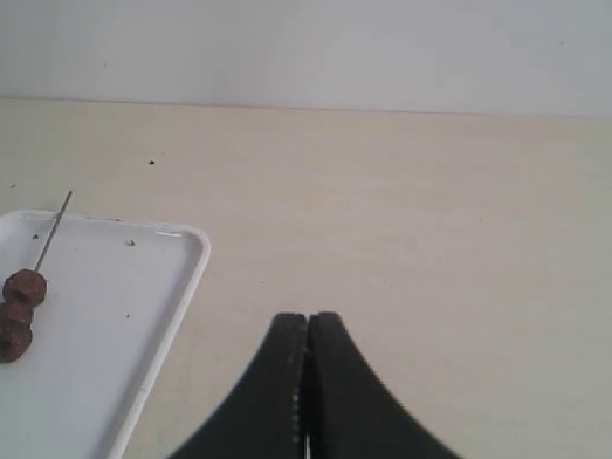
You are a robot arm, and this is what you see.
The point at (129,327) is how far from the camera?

40.0 centimeters

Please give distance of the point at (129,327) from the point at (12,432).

9.0 centimeters

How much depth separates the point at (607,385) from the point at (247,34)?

21.1 centimeters

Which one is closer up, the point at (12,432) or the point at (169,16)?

the point at (12,432)

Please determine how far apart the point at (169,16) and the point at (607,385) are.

49.1 centimeters

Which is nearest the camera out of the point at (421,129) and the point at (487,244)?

the point at (487,244)

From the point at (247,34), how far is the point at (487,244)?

31.1 centimeters

